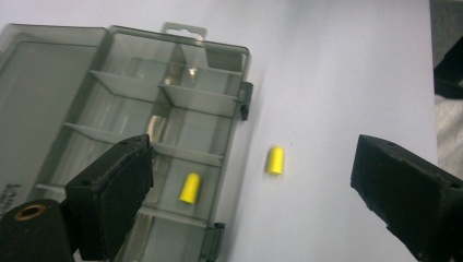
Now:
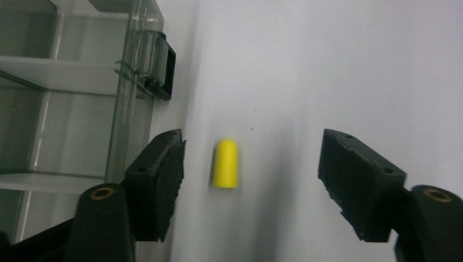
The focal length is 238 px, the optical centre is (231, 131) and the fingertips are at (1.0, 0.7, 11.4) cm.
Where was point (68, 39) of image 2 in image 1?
[189, 80]
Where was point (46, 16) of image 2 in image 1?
[178, 66]
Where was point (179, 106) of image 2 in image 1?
[249, 125]
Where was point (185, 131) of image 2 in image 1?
[251, 140]
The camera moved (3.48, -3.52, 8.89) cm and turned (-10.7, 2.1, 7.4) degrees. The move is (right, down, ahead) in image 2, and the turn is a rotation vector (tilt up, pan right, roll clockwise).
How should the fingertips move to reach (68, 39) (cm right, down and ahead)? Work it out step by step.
Same point in image 1: (189, 80)
Lens distortion: small
Corrected for the turn = (189, 80) rotated by (10.7, -2.1, -7.4) degrees = (168, 37)
Parallax in x = 168 - 68 = 100 px
Pixels from centre = 168 - 231 = -63 px
Depth = (focal length * move right - pixels from centre * move ahead) / parallax = (238 * 3.48 - (-63) * 8.89) / 100 = (828.24 - (-560.07)) / 100 = 1388.31 / 100 = 13.9 cm
Right of the camera ~ -9.7 cm
Down from the camera ~ -5.4 cm
From the fingertips = (right, down, depth) - fingertips = (-9.7, -5.4, 13.9) - (1.0, 0.7, 11.4) = (-10.7, -6.1, 2.5) cm
Would the fingertips close on that exact spot? no
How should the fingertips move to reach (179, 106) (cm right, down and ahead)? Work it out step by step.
Same point in image 1: (249, 125)
Lens distortion: small
Corrected for the turn = (249, 125) rotated by (10.7, -2.1, -7.4) degrees = (237, 78)
Parallax in x = 237 - 179 = 58 px
Pixels from centre = 237 - 231 = 6 px
Depth = (focal length * move right - pixels from centre * move ahead) / parallax = (238 * 3.48 - 6 * 8.89) / 58 = (828.24 - 53.34) / 58 = 774.9 / 58 = 13.4 cm
Right of the camera = (x - centre x) * depth / focal length = (179 - 231) * 13.4 / 238 = -2.9 cm
Down from the camera = (y - centre y) * depth / focal length = (106 - 131) * 13.4 / 238 = -1.4 cm
From the fingertips = (right, down, depth) - fingertips = (-2.9, -1.4, 13.4) - (1.0, 0.7, 11.4) = (-3.9, -2.1, 2.0) cm
Would the fingertips close on that exact spot? no
